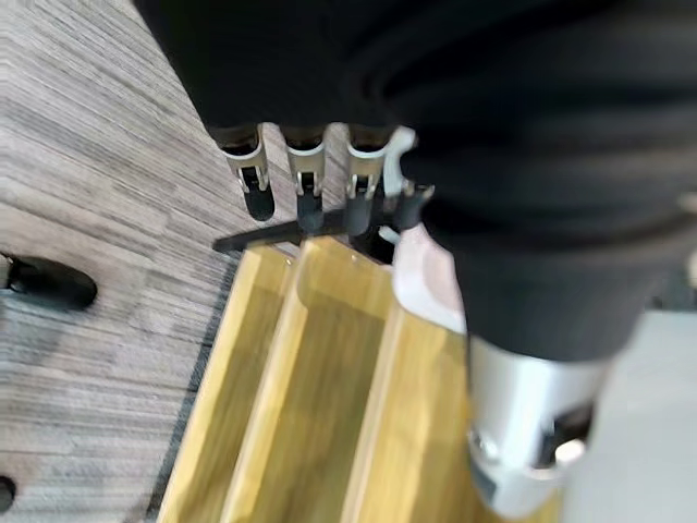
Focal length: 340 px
Tell me the distance from the camera to the spot at x=118, y=147. Use a full sentence.
=> From where the picture was taken, the spot at x=118, y=147 is about 53.8 cm away.
Tell me the distance from the camera to the spot at x=433, y=470. Use a full sentence.
=> From where the picture was taken, the spot at x=433, y=470 is about 35.6 cm away.
Tell me the distance from the camera to the spot at x=260, y=458. Use a full sentence.
=> From where the picture was taken, the spot at x=260, y=458 is about 41.3 cm away.
Tell me the distance from the camera to the spot at x=16, y=455. Use a full sentence.
=> From where the picture was taken, the spot at x=16, y=455 is about 46.2 cm away.
Tell me the distance from the camera to the spot at x=69, y=354. Use a full sentence.
=> From where the picture was taken, the spot at x=69, y=354 is about 50.1 cm away.
Tell me the distance from the camera to the spot at x=476, y=471. Use a full sentence.
=> From where the picture was taken, the spot at x=476, y=471 is about 6.8 cm away.
